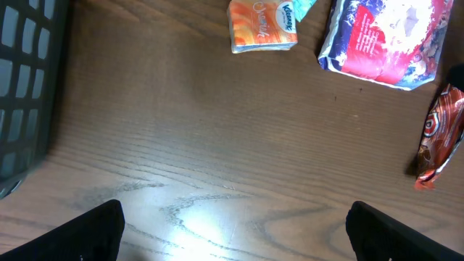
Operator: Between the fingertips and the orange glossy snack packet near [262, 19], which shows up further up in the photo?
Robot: The orange glossy snack packet near [262, 19]
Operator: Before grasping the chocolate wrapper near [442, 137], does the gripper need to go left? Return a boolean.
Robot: False
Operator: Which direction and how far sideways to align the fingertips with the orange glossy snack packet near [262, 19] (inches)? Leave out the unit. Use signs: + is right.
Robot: +1.2
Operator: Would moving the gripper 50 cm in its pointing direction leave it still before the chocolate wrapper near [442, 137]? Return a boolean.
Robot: False
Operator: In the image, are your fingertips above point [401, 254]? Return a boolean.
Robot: True
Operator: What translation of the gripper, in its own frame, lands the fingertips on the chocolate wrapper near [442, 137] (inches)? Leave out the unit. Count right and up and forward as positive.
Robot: [+11.5, -3.1, +8.6]
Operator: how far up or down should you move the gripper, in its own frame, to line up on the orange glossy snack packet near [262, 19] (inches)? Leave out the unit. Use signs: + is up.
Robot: +2.7
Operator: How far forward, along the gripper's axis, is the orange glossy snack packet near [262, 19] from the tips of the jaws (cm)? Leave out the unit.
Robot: 21.3
